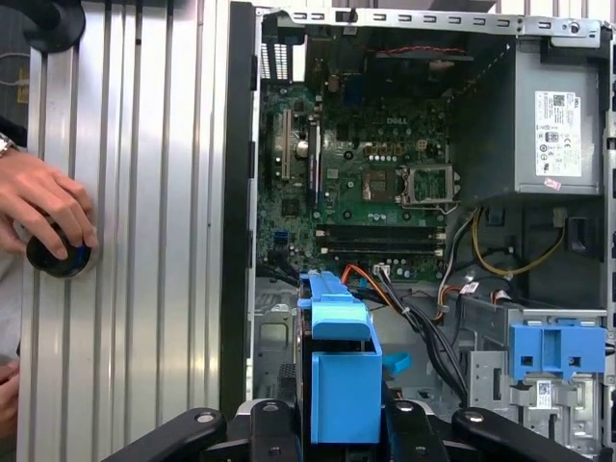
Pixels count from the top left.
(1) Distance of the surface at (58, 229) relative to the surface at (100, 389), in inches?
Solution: 8.3 inches
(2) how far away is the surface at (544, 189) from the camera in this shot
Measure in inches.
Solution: 13.5 inches
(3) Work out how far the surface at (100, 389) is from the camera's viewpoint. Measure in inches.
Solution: 19.1 inches
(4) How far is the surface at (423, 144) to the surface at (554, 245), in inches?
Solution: 7.4 inches
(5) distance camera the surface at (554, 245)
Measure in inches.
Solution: 16.4 inches
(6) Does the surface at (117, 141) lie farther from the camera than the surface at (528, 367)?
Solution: yes
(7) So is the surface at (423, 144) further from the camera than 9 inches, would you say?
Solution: yes
